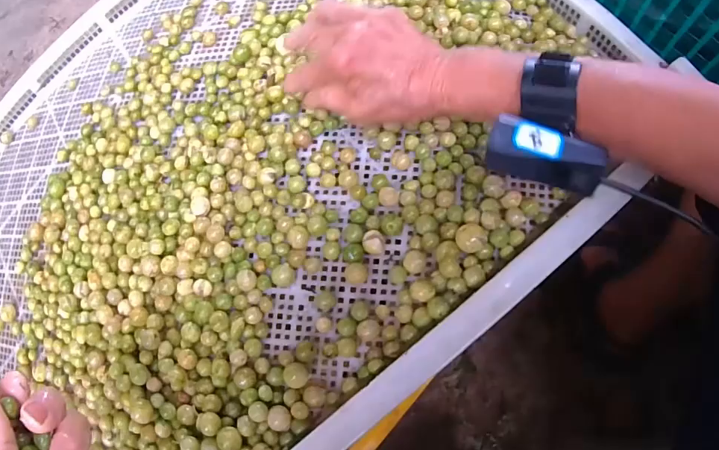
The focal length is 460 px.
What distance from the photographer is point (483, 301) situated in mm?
306

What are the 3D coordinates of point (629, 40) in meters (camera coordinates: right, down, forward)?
(0.254, -0.194, 0.371)

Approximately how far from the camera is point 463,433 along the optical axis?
0.594 meters

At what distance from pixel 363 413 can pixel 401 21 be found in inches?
11.06

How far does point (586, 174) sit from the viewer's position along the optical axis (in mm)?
244

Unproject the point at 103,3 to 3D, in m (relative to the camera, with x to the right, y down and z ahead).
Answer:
(-0.335, -0.298, 0.480)

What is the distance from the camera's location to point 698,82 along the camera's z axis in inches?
8.31

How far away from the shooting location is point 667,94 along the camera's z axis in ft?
0.722

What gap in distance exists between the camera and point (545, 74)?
257 millimetres

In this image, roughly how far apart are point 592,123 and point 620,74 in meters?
0.038

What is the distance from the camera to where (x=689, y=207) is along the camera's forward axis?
0.375 m

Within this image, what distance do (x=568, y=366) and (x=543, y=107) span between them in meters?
0.472

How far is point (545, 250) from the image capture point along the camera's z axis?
31.1 cm

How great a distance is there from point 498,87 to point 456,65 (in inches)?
1.35

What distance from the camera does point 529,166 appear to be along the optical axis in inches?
9.91

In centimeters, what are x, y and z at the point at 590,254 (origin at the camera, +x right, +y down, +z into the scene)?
(33.7, 3.6, 61.4)

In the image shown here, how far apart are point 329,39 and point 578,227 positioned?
0.227 m
